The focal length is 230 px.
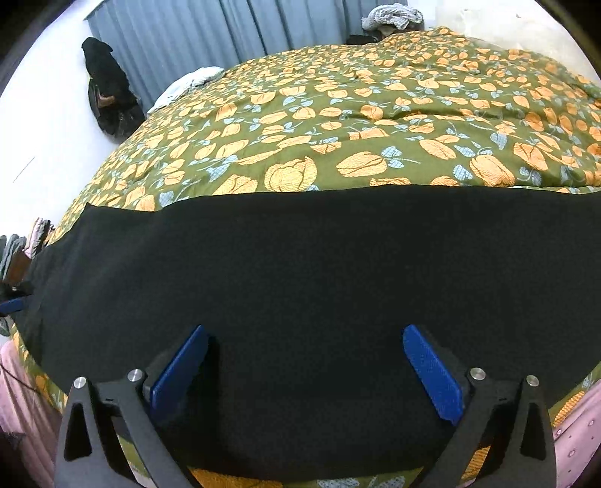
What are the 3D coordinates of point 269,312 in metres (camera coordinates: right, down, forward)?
(-0.016, 0.029, 0.106)

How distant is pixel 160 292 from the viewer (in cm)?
12.1

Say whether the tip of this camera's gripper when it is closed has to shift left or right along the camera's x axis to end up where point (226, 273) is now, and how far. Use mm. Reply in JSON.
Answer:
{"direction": "left", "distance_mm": 43}

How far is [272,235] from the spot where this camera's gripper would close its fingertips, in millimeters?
50

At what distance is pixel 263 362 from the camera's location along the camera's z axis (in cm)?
9.2

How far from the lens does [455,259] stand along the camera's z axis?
0.338 feet

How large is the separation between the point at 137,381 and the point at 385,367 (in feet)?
0.311

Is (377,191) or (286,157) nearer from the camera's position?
(377,191)

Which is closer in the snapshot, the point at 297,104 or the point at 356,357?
the point at 356,357

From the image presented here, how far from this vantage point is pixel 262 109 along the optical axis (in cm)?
32.3

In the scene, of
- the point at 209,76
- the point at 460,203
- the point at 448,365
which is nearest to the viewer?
the point at 448,365

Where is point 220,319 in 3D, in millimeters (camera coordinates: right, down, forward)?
(-42, 34, 107)

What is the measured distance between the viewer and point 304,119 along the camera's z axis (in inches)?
11.07

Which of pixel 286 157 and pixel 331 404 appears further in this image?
pixel 286 157

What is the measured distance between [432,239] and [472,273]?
0.030 meters

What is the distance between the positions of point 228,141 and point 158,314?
0.258 meters

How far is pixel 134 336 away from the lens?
4.13 inches

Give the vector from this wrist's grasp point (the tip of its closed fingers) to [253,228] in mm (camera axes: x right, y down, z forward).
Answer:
(-31, -51, 7)

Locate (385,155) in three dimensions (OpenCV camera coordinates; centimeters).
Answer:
(6.8, -8.0, 16.9)

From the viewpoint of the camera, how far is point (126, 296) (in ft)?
0.403

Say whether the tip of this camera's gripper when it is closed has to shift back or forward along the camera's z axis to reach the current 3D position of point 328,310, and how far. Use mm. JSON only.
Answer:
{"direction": "back", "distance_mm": 27}

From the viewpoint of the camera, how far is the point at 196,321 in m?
0.107

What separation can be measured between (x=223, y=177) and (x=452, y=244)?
0.195 meters

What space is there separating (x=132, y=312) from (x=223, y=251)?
0.076 m

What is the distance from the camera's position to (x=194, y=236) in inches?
5.56

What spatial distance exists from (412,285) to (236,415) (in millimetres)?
102

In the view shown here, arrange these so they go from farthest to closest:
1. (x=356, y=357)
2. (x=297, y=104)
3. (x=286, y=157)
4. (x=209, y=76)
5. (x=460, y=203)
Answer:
(x=209, y=76), (x=297, y=104), (x=286, y=157), (x=460, y=203), (x=356, y=357)
